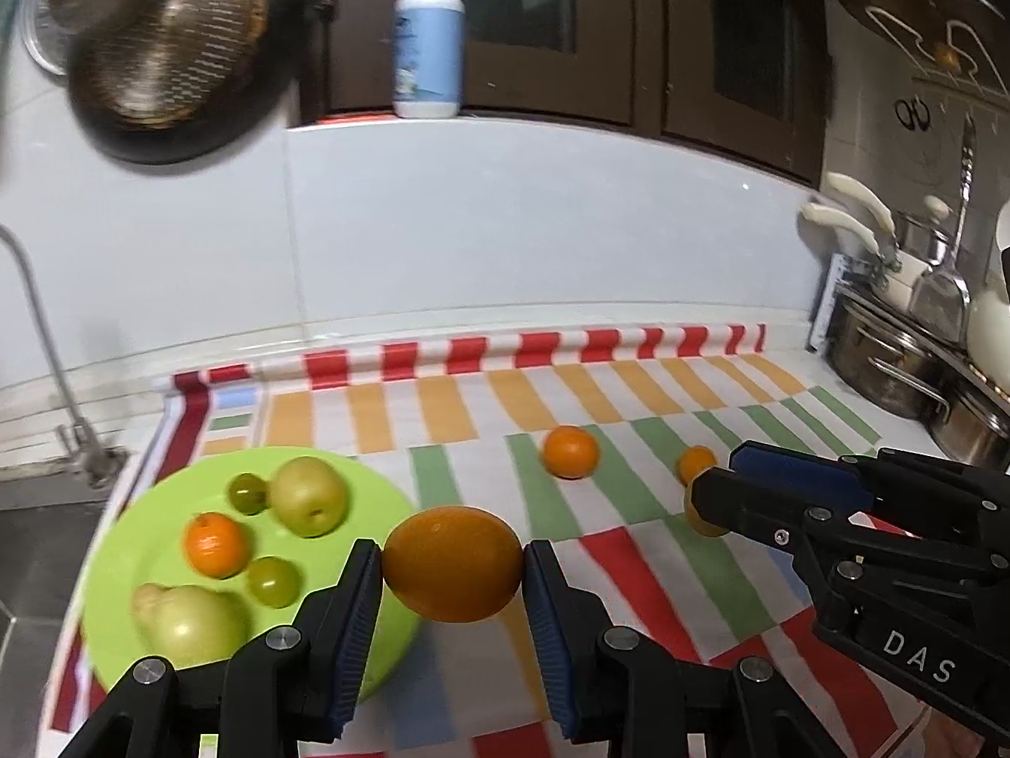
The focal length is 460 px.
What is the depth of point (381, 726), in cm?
18.5
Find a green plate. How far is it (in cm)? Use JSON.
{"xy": [141, 549], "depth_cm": 24.7}
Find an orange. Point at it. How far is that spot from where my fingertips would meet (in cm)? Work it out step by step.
Where the fingertips would meet: at (450, 555), depth ≈ 13.1 cm
Orange: at (454, 563), depth ≈ 11.2 cm
Ahead = object depth - fingertip depth = 11.2 - 13.1 = -1.9 cm
Right of the fingertips ≈ 0.1 cm
Down from the fingertips ≈ -0.3 cm
Total distance = √(ahead² + right² + down²) = √((-1.9)² + 0.1² + (-0.3)²) = 1.9 cm
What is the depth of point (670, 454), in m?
0.356
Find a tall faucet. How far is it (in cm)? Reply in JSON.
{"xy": [91, 457], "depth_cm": 32.2}
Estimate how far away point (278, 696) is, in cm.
6.3
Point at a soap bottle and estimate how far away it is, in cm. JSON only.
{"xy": [425, 78], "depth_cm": 31.2}
